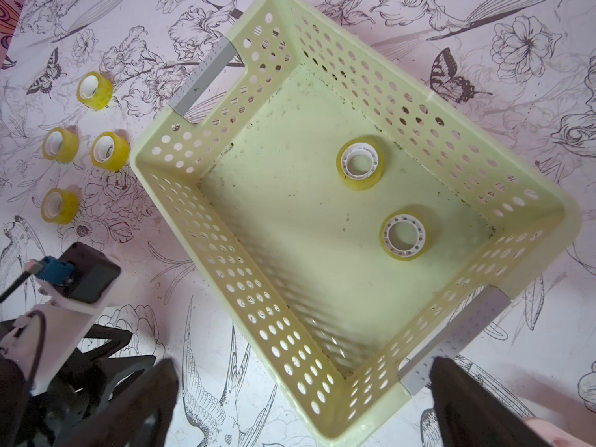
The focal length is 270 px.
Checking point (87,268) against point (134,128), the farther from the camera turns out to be point (134,128).
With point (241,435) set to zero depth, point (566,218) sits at -12.1 centimetres.
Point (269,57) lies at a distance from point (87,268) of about 24.5 centimetres.
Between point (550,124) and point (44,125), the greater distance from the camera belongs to point (44,125).
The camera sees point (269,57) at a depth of 28.3 centimetres.
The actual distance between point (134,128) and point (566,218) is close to 47.0 centimetres.
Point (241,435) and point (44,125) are 52.9 centimetres apart.
